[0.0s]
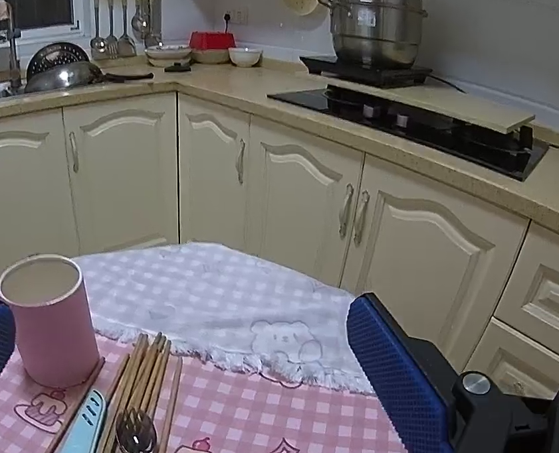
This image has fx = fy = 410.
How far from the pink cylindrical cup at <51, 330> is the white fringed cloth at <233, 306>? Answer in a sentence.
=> Going straight from the white fringed cloth at <233, 306> to the pink cylindrical cup at <51, 330> covers 8.9 inches.
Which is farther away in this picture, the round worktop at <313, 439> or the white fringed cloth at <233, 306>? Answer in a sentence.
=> Looking at the round worktop at <313, 439> and the white fringed cloth at <233, 306>, the one further back is the white fringed cloth.
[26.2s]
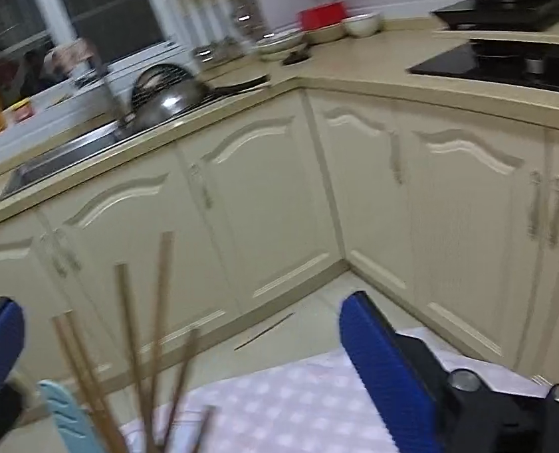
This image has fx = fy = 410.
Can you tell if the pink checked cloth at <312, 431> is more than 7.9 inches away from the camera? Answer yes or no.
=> Yes.
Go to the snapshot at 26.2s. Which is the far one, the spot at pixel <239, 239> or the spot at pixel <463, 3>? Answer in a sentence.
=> Between the spot at pixel <463, 3> and the spot at pixel <239, 239>, the one that lies farther from the camera is the spot at pixel <239, 239>.
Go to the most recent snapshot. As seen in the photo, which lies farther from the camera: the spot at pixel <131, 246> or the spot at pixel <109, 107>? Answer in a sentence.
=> Out of the spot at pixel <131, 246> and the spot at pixel <109, 107>, the one further from the camera is the spot at pixel <109, 107>.
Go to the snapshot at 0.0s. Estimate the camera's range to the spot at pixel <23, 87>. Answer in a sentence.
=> The distance from the camera to the spot at pixel <23, 87> is 51.4 inches.
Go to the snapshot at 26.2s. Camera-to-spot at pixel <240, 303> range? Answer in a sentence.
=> The picture puts the spot at pixel <240, 303> at a depth of 55.8 inches.
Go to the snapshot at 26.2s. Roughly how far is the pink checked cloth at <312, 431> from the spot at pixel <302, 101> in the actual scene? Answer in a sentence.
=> The estimated distance from the spot at pixel <302, 101> to the pink checked cloth at <312, 431> is 42.3 inches.
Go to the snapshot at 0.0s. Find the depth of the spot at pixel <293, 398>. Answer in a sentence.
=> Relative to the camera, the spot at pixel <293, 398> sits at a depth of 14.9 inches.
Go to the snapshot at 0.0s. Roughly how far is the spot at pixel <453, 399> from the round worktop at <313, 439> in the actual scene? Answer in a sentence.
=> As the crow flies, the spot at pixel <453, 399> to the round worktop at <313, 439> is 11.9 inches.
